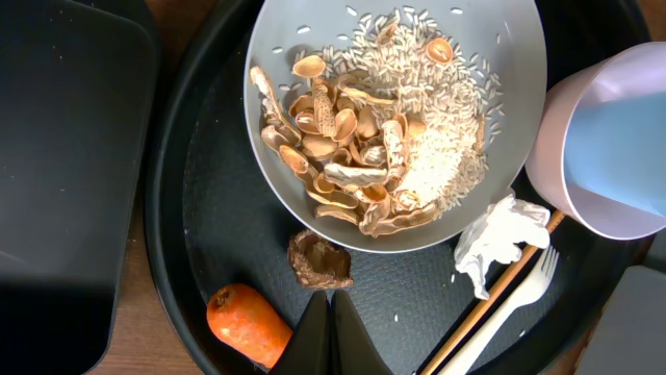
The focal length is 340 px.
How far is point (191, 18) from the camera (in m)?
0.176
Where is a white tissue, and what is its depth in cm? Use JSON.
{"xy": [494, 234], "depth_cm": 21.5}
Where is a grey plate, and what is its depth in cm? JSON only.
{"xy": [286, 47], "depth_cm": 18.5}
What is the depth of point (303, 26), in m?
0.184
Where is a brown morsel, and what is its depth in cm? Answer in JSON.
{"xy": [319, 259], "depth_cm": 20.8}
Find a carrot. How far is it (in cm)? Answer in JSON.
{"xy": [248, 323], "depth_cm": 18.8}
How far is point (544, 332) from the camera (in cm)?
29.5
